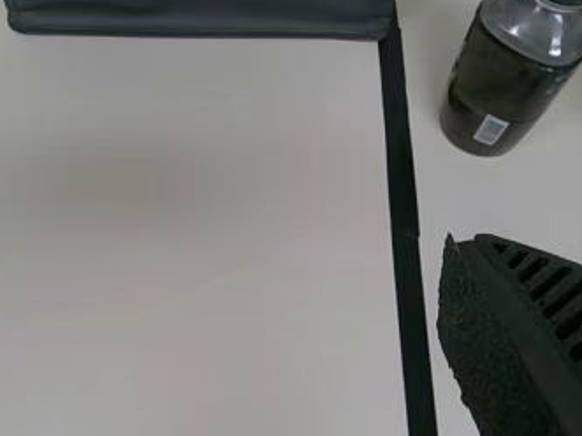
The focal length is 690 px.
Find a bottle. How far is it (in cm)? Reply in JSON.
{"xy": [538, 23], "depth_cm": 39.3}
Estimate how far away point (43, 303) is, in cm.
45.3
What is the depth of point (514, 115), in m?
0.449
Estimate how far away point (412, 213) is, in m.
0.487
